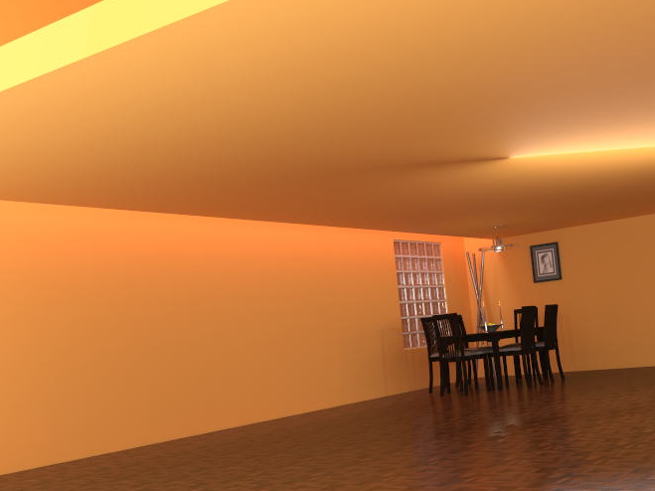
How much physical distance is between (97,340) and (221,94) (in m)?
3.31

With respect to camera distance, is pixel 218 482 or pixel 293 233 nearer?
pixel 218 482

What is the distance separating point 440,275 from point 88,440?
5.42m

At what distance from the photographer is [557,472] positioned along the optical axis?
3.61 metres

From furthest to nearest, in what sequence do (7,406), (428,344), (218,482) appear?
(428,344) → (7,406) → (218,482)

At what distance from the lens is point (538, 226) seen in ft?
32.5

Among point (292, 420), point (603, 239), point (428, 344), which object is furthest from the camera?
point (603, 239)

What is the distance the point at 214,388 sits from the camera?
24.2 feet

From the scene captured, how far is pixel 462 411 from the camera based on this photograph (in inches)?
264

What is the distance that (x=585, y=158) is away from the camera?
596cm

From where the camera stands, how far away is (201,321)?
738cm

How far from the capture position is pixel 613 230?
1005 centimetres

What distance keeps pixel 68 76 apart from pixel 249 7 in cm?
89

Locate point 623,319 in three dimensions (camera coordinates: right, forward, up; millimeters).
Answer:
(3414, 9934, -849)

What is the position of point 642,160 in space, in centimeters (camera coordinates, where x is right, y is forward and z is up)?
(226, 624, 61)

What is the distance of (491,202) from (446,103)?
356 cm

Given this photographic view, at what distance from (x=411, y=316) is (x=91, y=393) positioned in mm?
4477

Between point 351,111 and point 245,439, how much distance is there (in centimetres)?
305

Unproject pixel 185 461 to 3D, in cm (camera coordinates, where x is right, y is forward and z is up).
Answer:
(-87, 542, -133)

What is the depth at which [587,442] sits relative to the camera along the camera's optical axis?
436cm

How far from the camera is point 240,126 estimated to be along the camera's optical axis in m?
4.31

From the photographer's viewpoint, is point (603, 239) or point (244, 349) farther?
point (603, 239)

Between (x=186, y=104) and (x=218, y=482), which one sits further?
(x=218, y=482)
